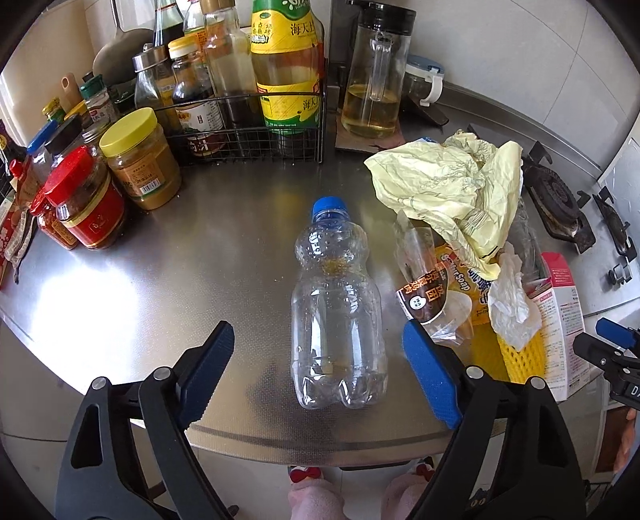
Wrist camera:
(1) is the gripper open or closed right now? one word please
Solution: open
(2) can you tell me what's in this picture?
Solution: a gripper is reaching toward an empty clear plastic bottle on a metal kitchen counter, with jars and bottles on the left and crumpled bags and packaging on the right.
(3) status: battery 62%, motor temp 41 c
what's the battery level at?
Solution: 62%
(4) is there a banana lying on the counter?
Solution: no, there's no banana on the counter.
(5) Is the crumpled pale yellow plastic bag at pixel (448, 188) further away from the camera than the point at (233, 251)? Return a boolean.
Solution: false
